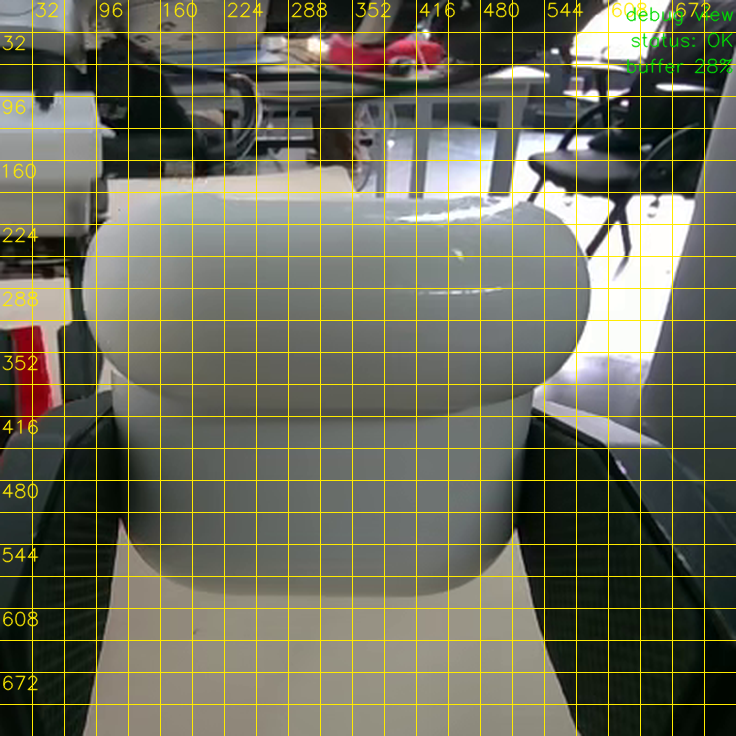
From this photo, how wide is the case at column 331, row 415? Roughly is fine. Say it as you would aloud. Forty-nine millimetres.
